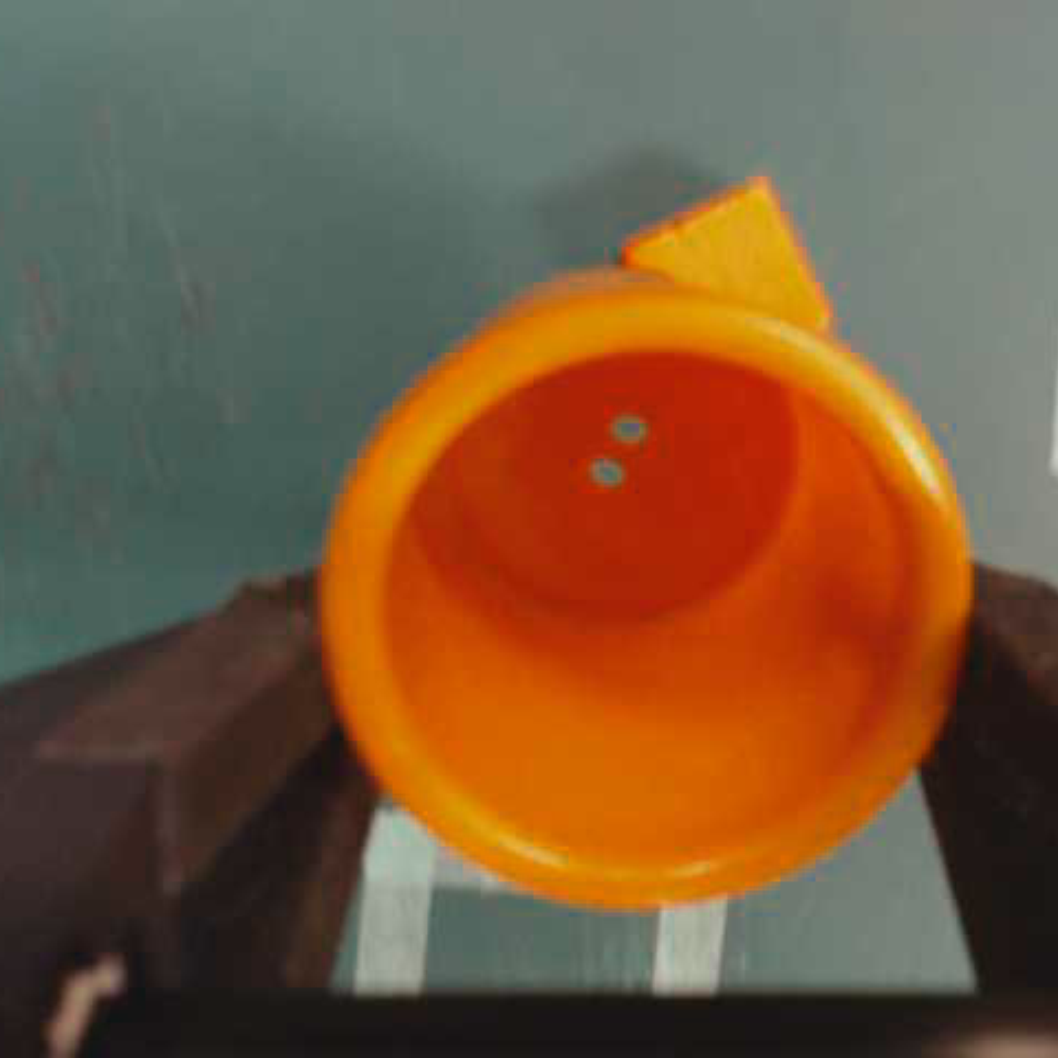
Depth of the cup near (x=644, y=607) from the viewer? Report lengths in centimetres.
Roughly 16.9 centimetres.
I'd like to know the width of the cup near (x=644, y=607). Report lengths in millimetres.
56 millimetres or so.
